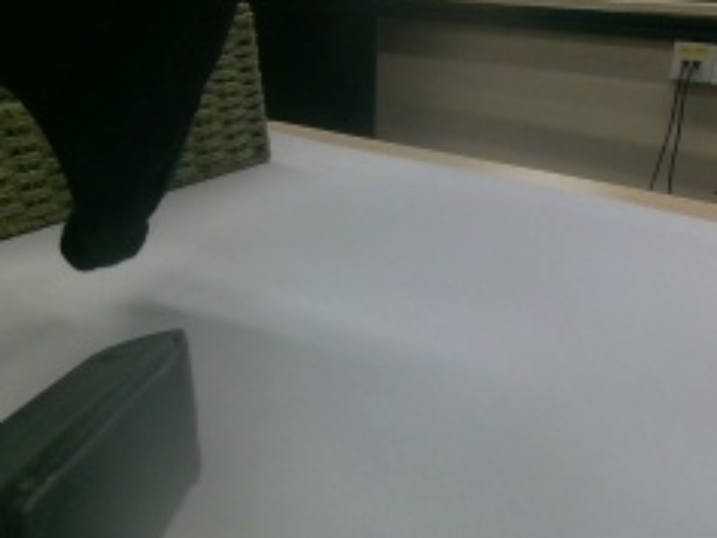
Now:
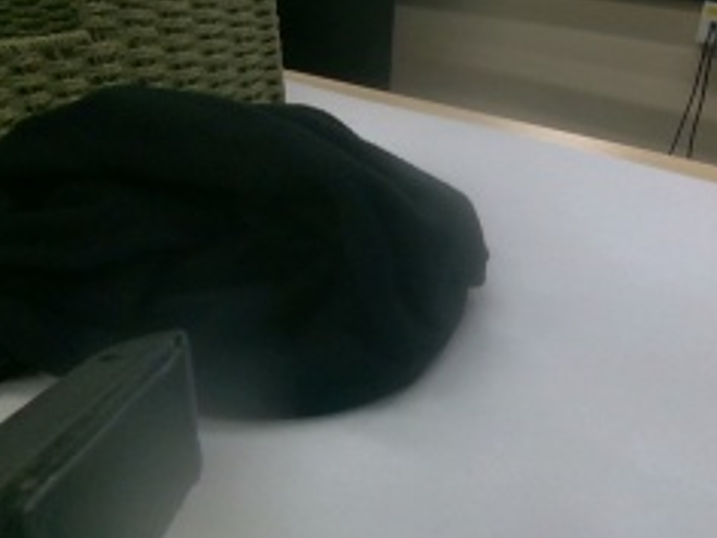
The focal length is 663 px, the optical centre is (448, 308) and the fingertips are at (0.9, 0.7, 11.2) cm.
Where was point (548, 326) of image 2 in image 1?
[538, 352]
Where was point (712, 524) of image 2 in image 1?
[705, 534]
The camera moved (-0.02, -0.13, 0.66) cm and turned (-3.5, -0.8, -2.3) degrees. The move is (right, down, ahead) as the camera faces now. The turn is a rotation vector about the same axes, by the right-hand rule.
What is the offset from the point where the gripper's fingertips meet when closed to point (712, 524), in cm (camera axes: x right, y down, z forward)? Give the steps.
Same point in image 1: (705, 534)
Lens distortion: small, but the shift is too small to rely on once the turn is undone
Depth by eye ≈ 18.8 cm
Right of the camera = (x − centre x) × depth ÷ focal length = (712 − 448) × 18.8 ÷ 663 = 7.5 cm
Down from the camera = (y − centre y) × depth ÷ focal length = (524 − 308) × 18.8 ÷ 663 = 6.1 cm
Offset = (right, down, depth) − fingertips = (7.5, 6.1, 18.8) − (0.9, 0.7, 11.2) = (6.6, 5.4, 7.6) cm
Would closing now pinch that exact spot? no
